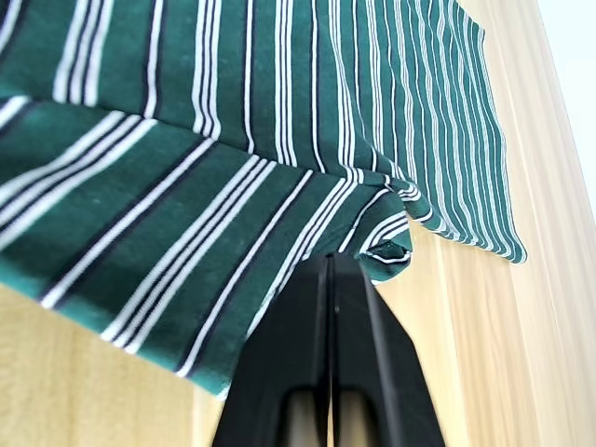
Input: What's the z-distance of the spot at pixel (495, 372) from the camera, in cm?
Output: Somewhere near 26.3 centimeters.
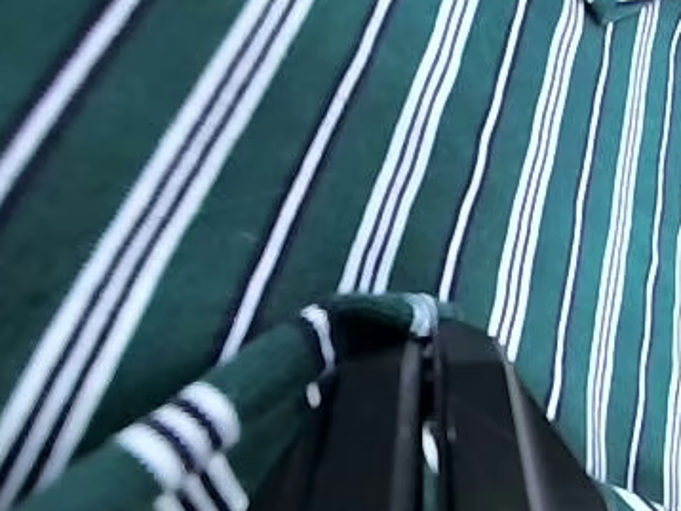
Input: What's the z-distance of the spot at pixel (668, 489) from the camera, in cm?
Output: Somewhere near 18.1 centimeters.
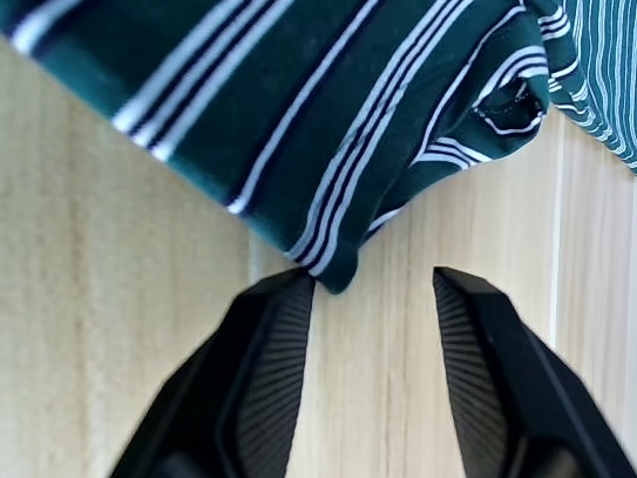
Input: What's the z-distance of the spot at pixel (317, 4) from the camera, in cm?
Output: Somewhere near 9.1 centimeters.
